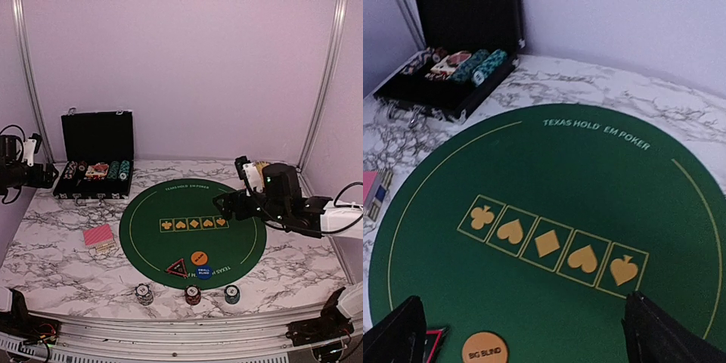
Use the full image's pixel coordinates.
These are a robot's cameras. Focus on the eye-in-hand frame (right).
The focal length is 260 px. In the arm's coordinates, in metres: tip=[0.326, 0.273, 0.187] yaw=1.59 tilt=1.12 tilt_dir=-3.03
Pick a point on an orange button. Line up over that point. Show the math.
Orange button: at (484, 353)
Going straight down, the gripper lands at: (556, 334)
Gap right in the picture ≈ -0.074 m
Gap up in the picture ≈ -0.019 m
Picture right, in the arm's axes = (cos(yaw), sin(yaw)) = (cos(1.59), sin(1.59)) = (-0.019, 1.000)
Picture up, in the arm's axes = (-sin(yaw), cos(yaw)) = (-1.000, -0.019)
Move = gap right × picture right + gap up × picture up = -0.074 × (-0.019, 1.000) + (-0.019) × (-1.000, -0.019) = (0.020, -0.074) m
New position = tip + move = (0.326, 0.273) + (0.020, -0.074) = (0.346, 0.199) m
Distance to move = √(0.020² + (-0.074)²) = 0.077 m
Lined up to begin with (within 0.02 m)? 0.077 ≥ 0.02, so no
